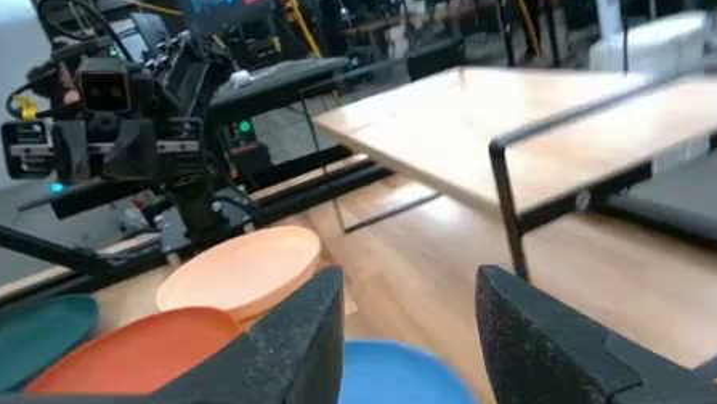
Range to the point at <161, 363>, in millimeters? 459 mm
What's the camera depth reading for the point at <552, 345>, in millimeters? 73 mm
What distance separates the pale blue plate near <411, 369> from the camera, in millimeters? 341 mm
